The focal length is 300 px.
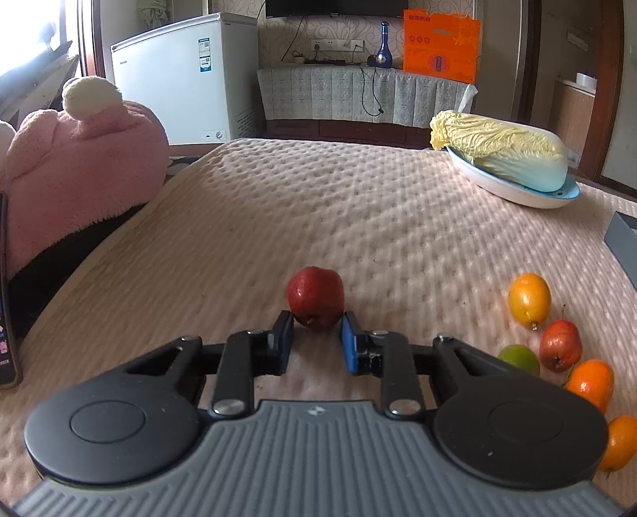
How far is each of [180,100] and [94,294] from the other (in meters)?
1.61

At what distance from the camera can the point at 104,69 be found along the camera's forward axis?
1.32 meters

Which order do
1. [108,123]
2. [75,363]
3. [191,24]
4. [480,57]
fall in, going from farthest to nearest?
[480,57] → [191,24] → [108,123] → [75,363]

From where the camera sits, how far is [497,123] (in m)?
0.30

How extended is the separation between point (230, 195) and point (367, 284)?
179mm

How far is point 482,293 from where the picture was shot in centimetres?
18.8

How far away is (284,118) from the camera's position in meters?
1.63

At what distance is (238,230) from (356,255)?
102mm

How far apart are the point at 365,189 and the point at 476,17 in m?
1.97

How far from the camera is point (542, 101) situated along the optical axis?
7.523 ft

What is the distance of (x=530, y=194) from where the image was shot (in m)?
0.26

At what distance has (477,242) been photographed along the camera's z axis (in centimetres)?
23.5

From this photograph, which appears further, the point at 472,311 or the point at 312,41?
the point at 312,41

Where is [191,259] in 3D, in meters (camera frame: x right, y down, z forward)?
(-0.098, 0.008, 0.217)

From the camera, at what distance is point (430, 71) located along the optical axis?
51.12 inches

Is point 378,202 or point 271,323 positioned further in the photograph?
point 378,202

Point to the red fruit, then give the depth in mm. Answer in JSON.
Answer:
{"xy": [316, 297], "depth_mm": 149}

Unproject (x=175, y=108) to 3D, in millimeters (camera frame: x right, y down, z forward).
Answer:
(-818, -811, 1435)
